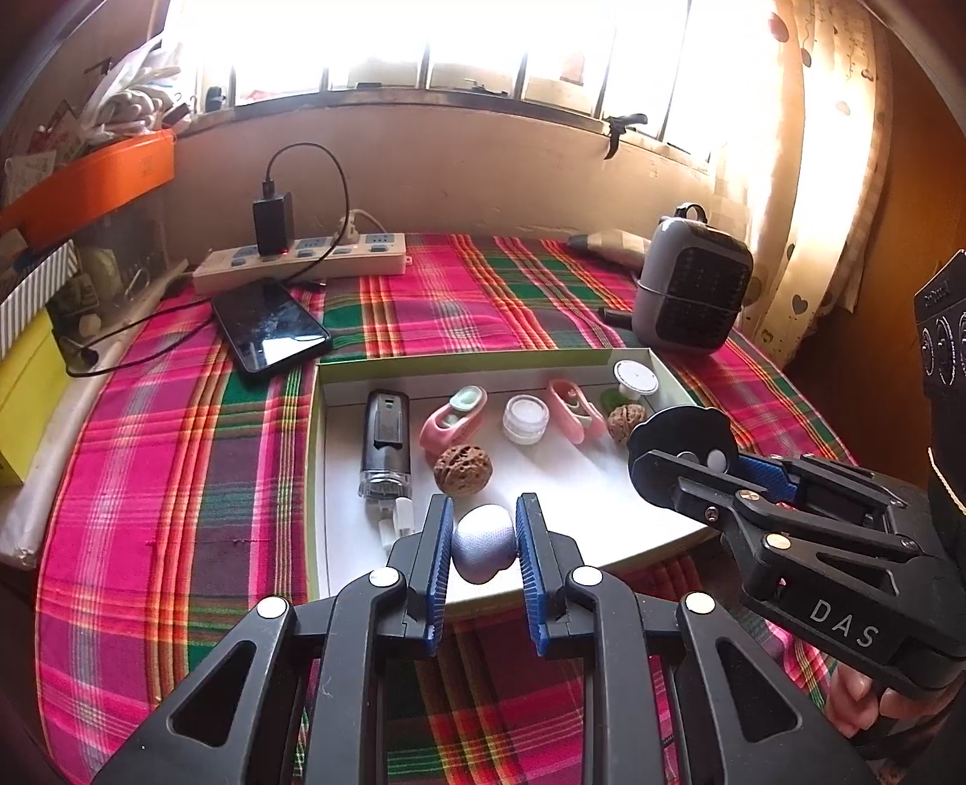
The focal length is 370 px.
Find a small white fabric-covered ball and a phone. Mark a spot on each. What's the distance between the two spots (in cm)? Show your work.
Small white fabric-covered ball: at (484, 538), depth: about 10.3 cm
Phone: at (270, 331), depth: about 26.4 cm
Difference across the image: about 20.2 cm
Depth difference = 26.4 - 10.3 = 16.1 cm
Straight-line distance = sqrt(difference across the image^2 + depth difference^2) = sqrt(20.2^2 + 16.1^2) = 25.8 cm
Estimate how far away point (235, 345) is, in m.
0.247
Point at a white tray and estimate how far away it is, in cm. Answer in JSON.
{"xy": [588, 500], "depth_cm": 20.4}
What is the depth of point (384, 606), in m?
0.072
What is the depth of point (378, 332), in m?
0.290
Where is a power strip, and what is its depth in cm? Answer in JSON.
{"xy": [377, 255], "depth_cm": 35.7}
